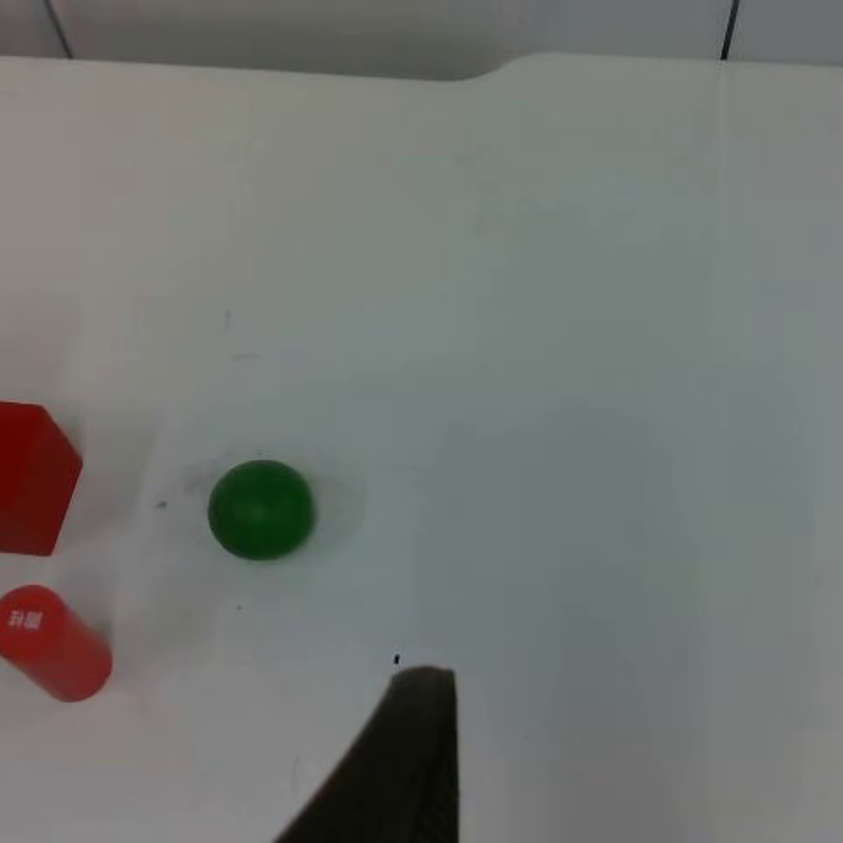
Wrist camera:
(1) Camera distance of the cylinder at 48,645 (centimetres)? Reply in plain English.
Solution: The camera is separated from the cylinder at 48,645 by 39 cm.
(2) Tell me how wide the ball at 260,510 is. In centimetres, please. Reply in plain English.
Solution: The physical width of the ball at 260,510 comes out to 4 cm.
